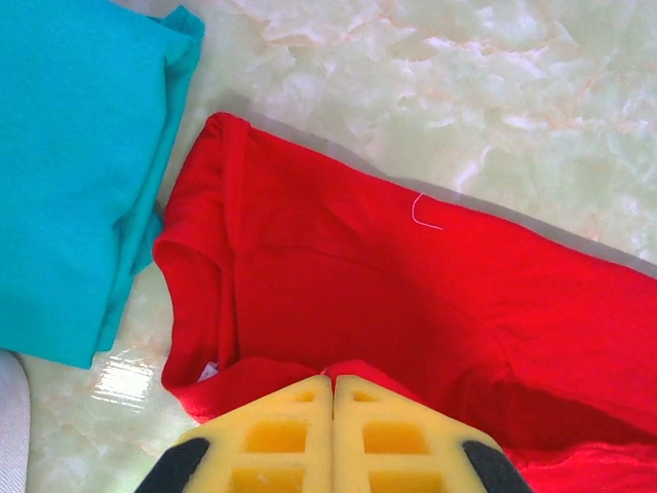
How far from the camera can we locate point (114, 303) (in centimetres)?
22.4

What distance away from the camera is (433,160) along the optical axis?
0.251 meters

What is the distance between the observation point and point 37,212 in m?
0.198

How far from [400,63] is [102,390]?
267 millimetres

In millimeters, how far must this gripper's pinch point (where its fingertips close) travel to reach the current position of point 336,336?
161

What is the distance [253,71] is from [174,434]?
0.227 metres

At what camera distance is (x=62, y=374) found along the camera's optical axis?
238mm

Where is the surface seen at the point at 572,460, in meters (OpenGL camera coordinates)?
(0.179, -0.158, -0.294)

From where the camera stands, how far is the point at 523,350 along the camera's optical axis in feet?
0.900

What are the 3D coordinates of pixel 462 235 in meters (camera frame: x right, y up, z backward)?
(0.084, 0.007, -0.254)

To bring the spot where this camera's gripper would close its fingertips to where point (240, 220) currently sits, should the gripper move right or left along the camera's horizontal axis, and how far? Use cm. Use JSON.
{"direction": "left", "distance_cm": 5.0}

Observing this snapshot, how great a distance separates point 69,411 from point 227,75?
221 millimetres

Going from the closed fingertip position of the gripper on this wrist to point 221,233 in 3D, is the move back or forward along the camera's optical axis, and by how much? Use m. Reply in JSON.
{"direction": "forward", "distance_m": 0.123}

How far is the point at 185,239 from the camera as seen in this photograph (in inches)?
8.14

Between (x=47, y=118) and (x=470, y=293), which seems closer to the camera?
(x=47, y=118)

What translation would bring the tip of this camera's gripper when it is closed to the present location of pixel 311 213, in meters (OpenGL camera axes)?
(-0.011, 0.049, -0.146)

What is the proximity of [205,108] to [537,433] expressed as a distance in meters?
0.312

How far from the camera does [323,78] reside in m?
0.234

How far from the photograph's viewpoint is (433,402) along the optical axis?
26.7 cm

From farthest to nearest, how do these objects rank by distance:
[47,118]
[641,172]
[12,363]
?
[641,172], [12,363], [47,118]

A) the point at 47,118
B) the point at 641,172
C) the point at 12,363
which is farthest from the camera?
the point at 641,172

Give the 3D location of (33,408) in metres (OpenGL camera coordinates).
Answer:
(-0.176, -0.097, -0.238)

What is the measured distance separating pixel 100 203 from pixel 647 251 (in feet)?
1.163

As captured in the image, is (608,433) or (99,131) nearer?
(99,131)

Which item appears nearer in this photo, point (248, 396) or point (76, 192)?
point (76, 192)

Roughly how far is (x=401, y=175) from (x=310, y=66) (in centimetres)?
8.4

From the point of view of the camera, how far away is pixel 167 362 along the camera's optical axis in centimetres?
23.8
